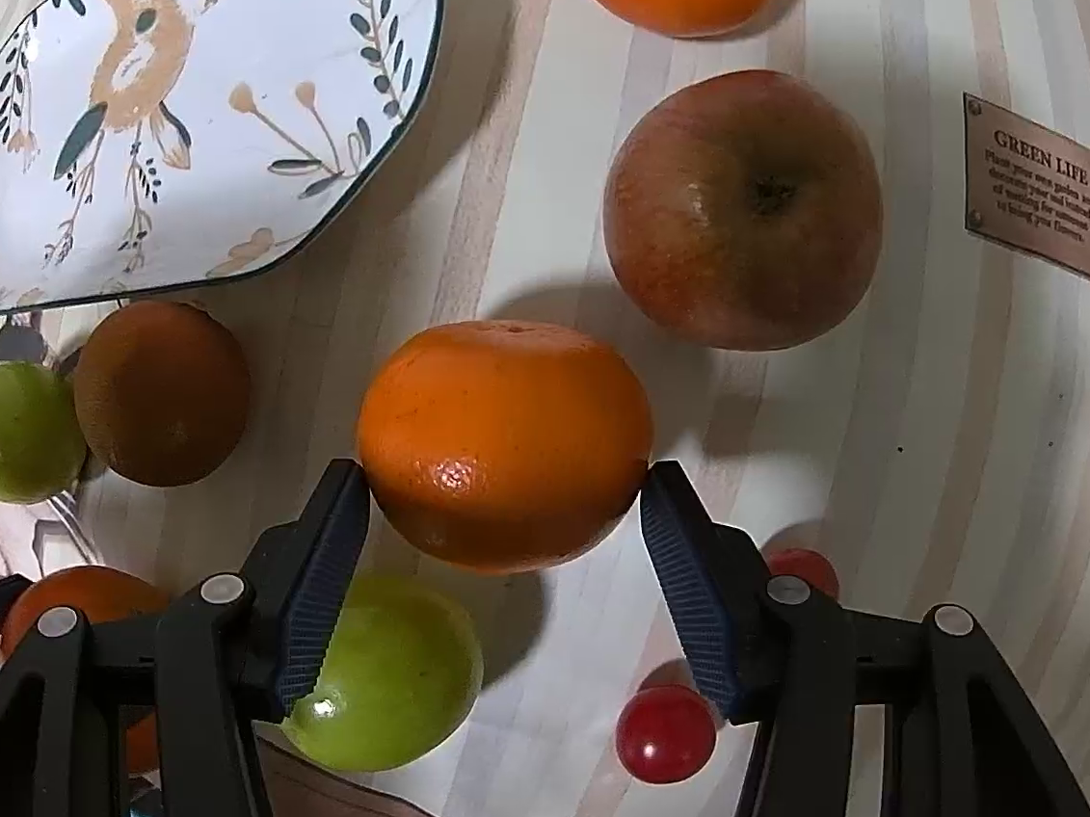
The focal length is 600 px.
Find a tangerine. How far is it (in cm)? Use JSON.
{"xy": [504, 441], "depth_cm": 9.9}
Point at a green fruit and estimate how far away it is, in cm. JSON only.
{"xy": [402, 668], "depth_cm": 11.7}
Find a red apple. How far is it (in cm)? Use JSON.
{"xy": [745, 194], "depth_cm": 9.6}
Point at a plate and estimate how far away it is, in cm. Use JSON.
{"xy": [172, 124], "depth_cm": 18.8}
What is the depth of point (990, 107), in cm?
13.6
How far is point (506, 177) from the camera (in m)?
0.167
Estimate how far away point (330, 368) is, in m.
0.172
